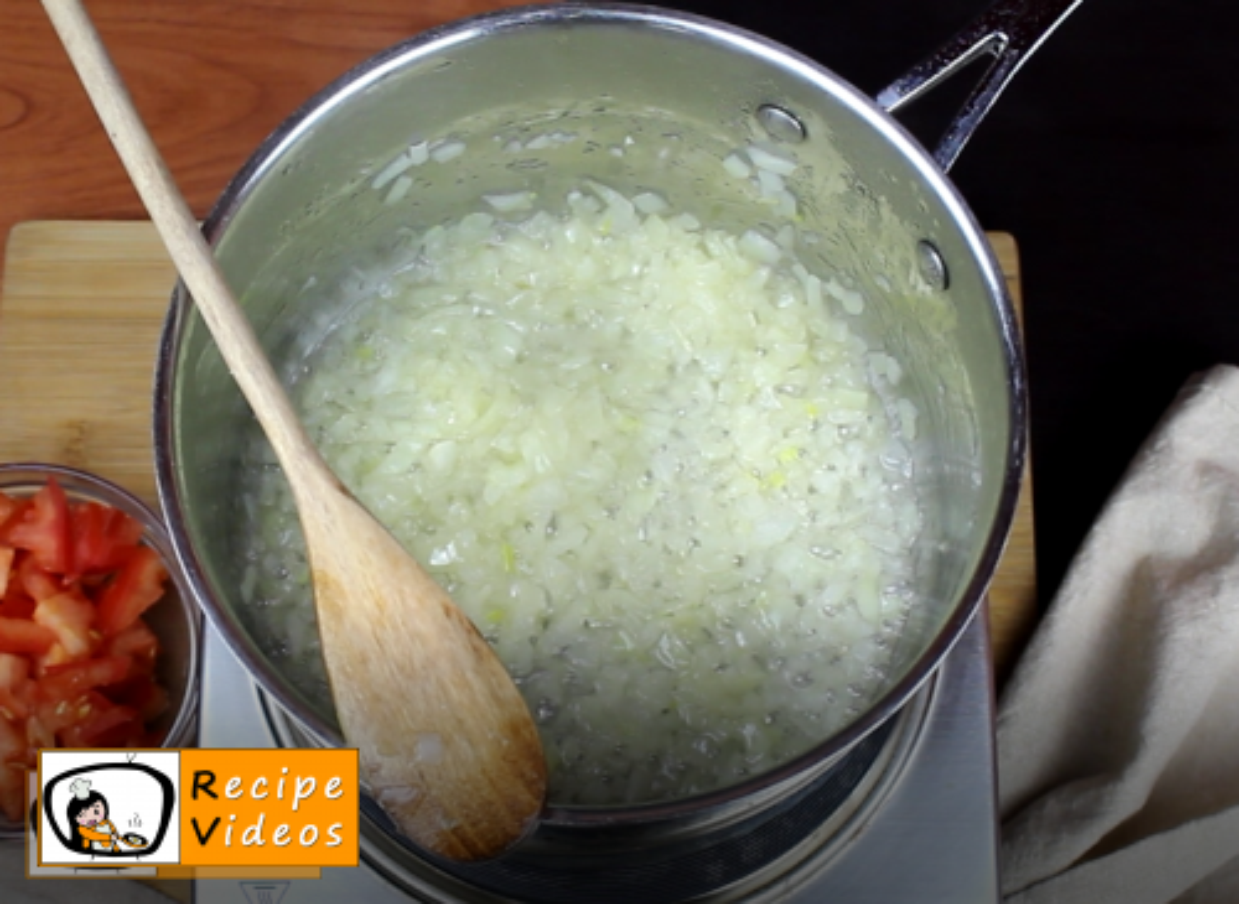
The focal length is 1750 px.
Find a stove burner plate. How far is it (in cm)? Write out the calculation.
Pixel: (761, 863)
Endpoints: (197, 885), (992, 811)
Size in pixels = sqrt((992 - 197)^2 + (885 - 811)^2) = 798 px
Physical size ≈ 23.0 cm
Depth = focal length * physical size / size in pixels = 1750 * 23.0 / 798 = 50.4 cm
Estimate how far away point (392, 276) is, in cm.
56.6
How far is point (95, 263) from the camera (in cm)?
58.0
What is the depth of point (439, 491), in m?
0.53
